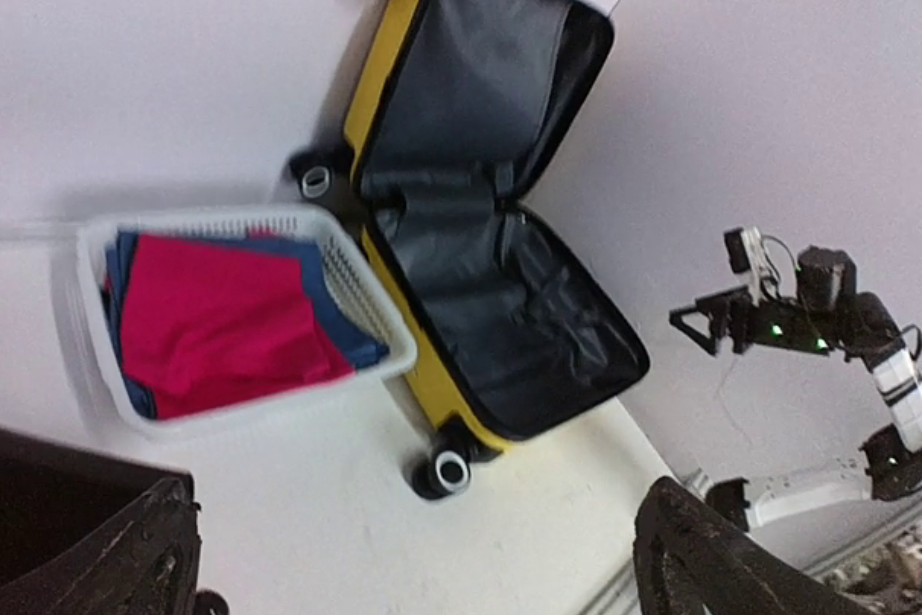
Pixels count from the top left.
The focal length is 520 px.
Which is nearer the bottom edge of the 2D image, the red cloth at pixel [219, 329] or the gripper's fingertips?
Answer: the gripper's fingertips
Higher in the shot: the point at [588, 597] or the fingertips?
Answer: the fingertips
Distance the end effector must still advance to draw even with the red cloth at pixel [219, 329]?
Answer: ~348 millimeters
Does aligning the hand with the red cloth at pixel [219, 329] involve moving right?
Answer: no
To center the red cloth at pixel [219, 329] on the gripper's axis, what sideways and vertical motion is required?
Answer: 202 millimeters to the left, 196 millimeters down
